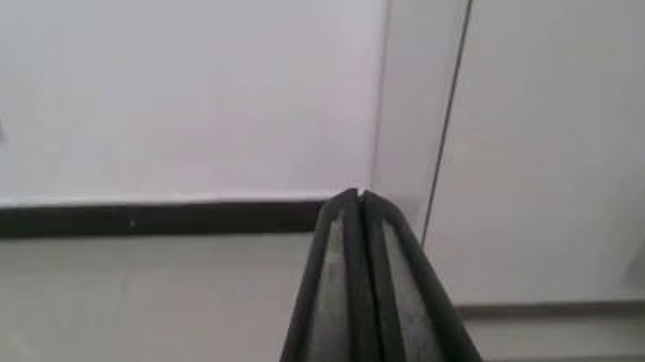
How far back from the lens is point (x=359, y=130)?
83.4cm
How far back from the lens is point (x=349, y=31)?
74.4cm
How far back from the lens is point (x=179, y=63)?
75.4cm
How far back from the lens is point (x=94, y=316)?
79.9cm
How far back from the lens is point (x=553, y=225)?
59.8cm
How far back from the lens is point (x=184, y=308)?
81.4cm
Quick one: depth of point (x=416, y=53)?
57.3cm
